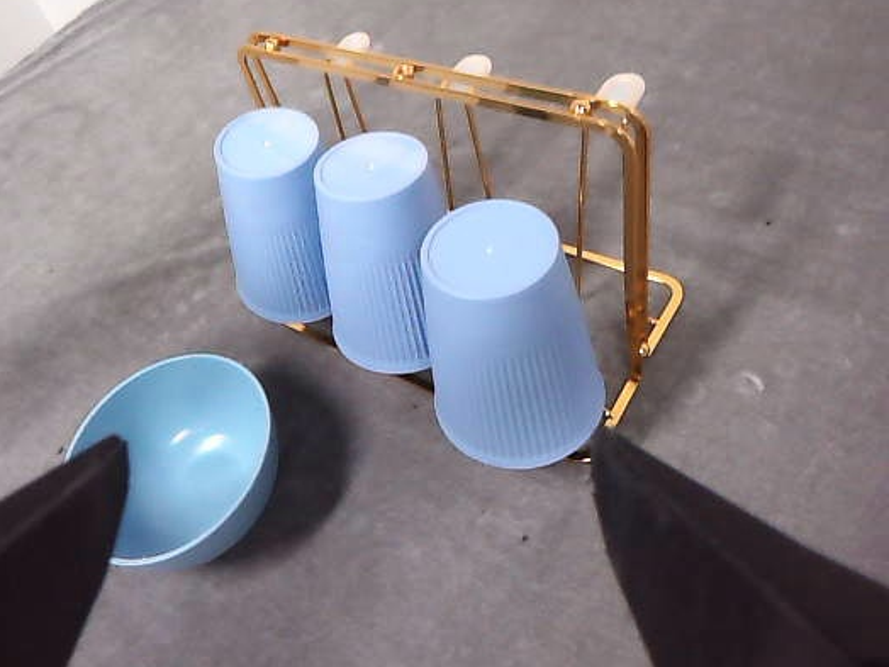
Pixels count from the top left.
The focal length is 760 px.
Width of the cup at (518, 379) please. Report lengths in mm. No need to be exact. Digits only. 65
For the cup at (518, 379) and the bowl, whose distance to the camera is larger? bowl
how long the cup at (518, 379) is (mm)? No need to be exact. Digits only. 118
